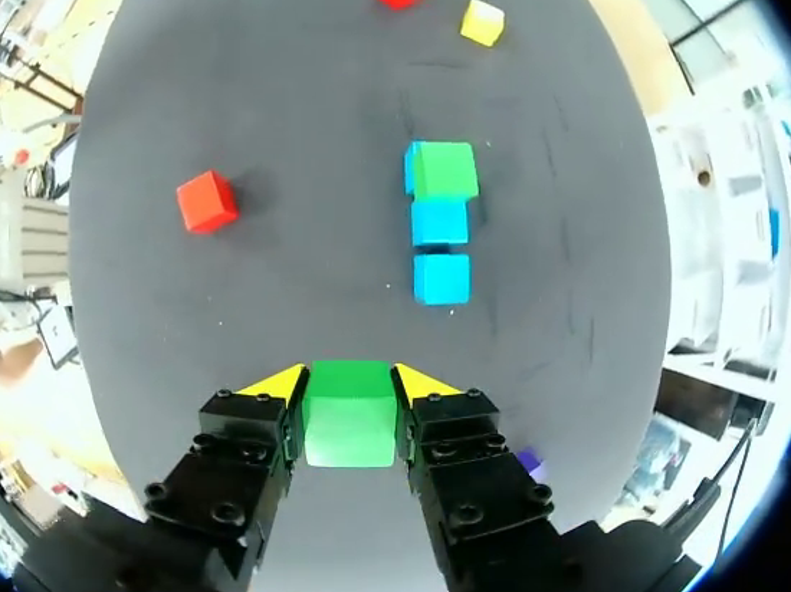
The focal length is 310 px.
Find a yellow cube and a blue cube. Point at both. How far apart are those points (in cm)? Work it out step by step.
Yellow cube: pixel (483, 20), depth ~ 18.9 cm
Blue cube: pixel (442, 275), depth ~ 18.0 cm
Offset in the image plane ~ 22.7 cm
Depth offset = 18.9 - 18.0 = 0.9 cm
Straight-line distance = sqrt(offset in the image plane**2 + depth offset**2) = sqrt(22.7**2 + 0.9**2) = 22.7 cm
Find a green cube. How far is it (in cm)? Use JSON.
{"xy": [348, 401], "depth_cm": 8.3}
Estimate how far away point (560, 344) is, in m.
0.213
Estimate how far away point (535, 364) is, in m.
0.212
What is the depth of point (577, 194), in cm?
21.3
